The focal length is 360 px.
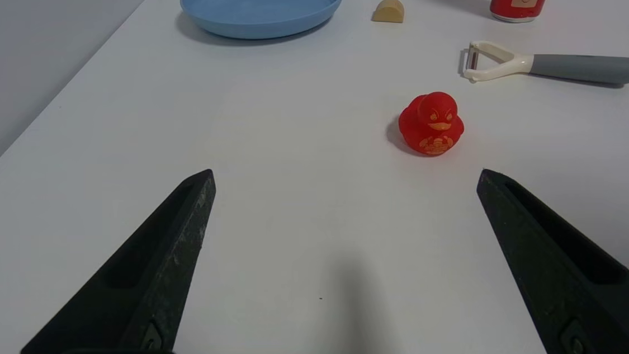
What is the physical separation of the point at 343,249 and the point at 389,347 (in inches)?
2.30

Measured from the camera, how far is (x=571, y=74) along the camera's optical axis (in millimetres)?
321

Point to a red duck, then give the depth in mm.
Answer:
(430, 123), 240 mm

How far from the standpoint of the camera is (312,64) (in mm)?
366

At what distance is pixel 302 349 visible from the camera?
164 millimetres

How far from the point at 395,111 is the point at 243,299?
0.639 ft

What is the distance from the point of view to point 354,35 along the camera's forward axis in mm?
411

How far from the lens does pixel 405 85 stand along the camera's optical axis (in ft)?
1.080

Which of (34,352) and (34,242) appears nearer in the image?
(34,352)

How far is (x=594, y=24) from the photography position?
0.411m

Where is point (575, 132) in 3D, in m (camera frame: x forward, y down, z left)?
(0.274, -0.034, -0.200)

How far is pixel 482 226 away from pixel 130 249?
192 millimetres

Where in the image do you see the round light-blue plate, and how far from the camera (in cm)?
(262, 7), 47.4 cm

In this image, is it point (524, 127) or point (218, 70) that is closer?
point (524, 127)

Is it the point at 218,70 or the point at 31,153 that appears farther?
the point at 218,70

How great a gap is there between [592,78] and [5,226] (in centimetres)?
46.4

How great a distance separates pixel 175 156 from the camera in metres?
0.268

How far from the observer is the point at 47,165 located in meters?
0.265

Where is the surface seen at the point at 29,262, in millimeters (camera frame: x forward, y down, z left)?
(204, 49, 164)
